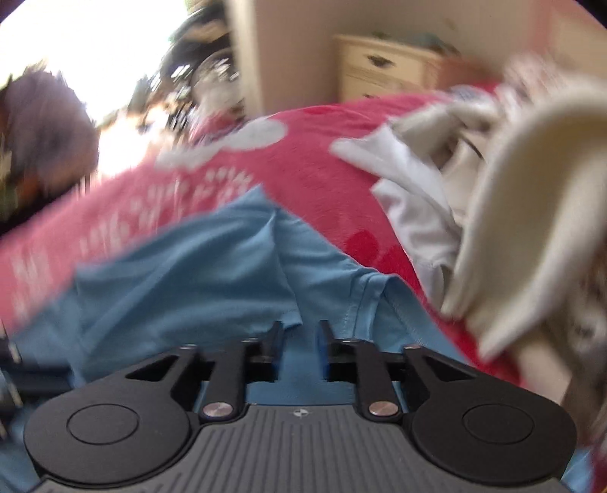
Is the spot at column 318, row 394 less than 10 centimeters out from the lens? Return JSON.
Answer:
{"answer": false}
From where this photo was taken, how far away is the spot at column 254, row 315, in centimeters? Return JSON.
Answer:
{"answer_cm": 18.0}
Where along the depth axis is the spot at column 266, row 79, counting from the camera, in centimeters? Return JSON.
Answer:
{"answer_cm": 111.2}
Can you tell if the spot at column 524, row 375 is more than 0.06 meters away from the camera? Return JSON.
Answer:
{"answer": true}
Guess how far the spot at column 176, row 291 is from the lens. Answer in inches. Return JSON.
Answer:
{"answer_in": 7.4}
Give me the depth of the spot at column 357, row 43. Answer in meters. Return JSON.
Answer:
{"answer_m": 0.889}
